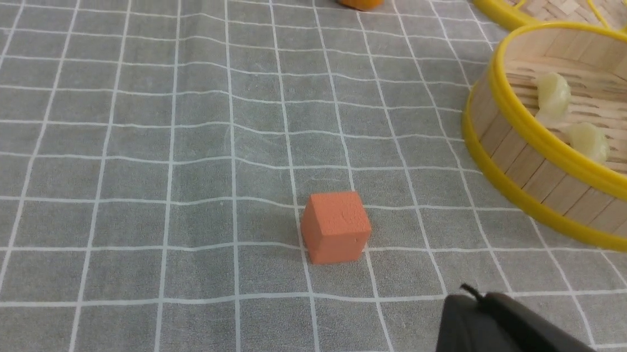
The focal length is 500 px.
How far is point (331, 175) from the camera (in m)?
0.398
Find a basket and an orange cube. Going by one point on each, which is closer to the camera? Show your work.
Basket: at (573, 192), depth ≈ 37.2 cm
Orange cube: at (336, 228), depth ≈ 32.5 cm
Compare the depths: 32.5 < 37.2
Closer: orange cube
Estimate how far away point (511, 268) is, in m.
0.365
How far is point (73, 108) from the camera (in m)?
0.407
